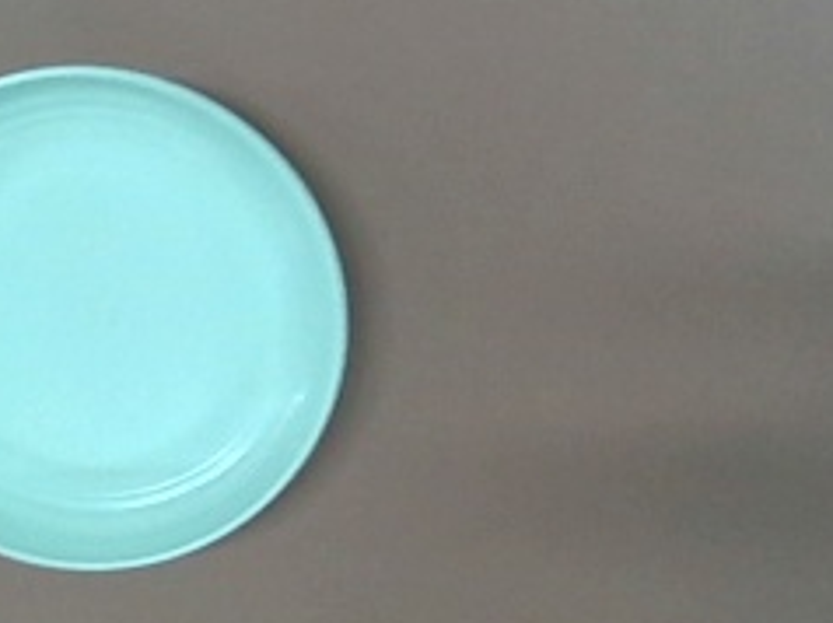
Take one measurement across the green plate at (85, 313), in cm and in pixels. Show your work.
True size ≈ 19.9 cm
Edge pixels: (85, 68), (85, 568)
Size in pixels = 568 - 68 = 500 px
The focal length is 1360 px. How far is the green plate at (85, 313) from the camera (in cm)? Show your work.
Depth = focal length * true size / size in pixels = 1360 * 19.9 / 500 = 54.1 cm
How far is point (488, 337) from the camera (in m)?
0.544
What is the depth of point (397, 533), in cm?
56.3
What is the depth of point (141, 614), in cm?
57.0
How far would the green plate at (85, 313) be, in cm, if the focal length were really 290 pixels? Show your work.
Depth = focal length * true size / size in pixels = 290 * 19.9 / 500 = 11.5 cm
